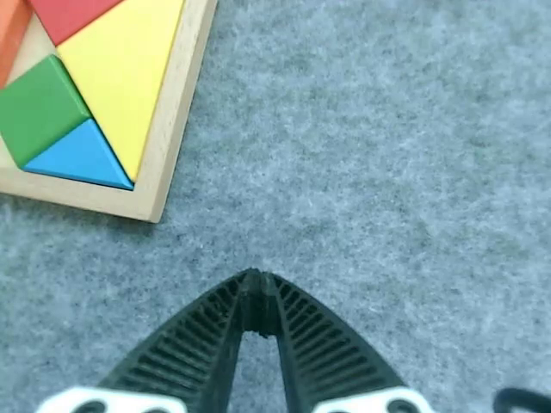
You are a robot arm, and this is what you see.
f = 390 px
Compute the depth of the spot at column 253, row 86 in camera coordinates.
roughly 15.4 cm
Compute the depth of the spot at column 533, row 64 in camera coordinates.
roughly 14.0 cm
Compute the depth of the spot at column 438, row 45 in camera coordinates.
roughly 14.6 cm
Compute the depth of the spot at column 215, row 171 in camera coordinates.
roughly 15.0 cm
Compute the depth of the spot at column 142, row 130 in camera coordinates.
roughly 14.6 cm
Compute the depth of the spot at column 33, row 200 in camera coordinates.
roughly 15.9 cm
distance the spot at column 33, row 200 and the spot at column 253, row 86
roughly 10.1 cm
the camera and the spot at column 244, row 150 more than 6.7 cm apart?
yes
